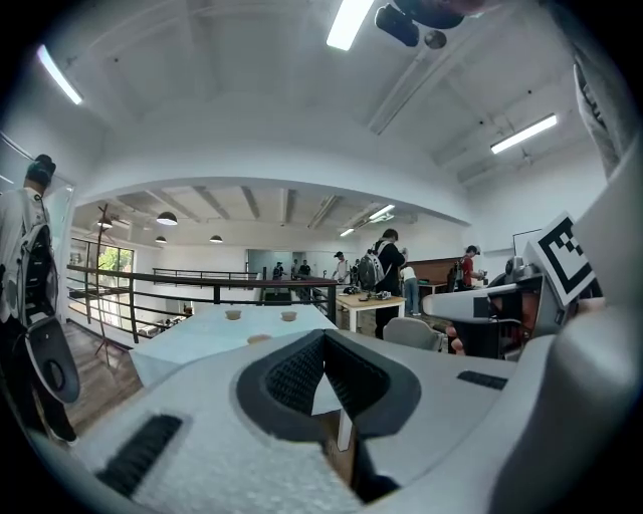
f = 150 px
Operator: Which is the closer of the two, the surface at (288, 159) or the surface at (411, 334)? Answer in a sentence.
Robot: Between the surface at (288, 159) and the surface at (411, 334), the one that comes first in depth is the surface at (411, 334).
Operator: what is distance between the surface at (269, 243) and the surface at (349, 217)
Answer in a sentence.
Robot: In the real scene, the surface at (269, 243) and the surface at (349, 217) are separated by 3.55 metres, point to point.
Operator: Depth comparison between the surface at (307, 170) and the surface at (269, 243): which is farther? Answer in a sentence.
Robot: Comparing the surface at (269, 243) and the surface at (307, 170), the more distant object is the surface at (269, 243).
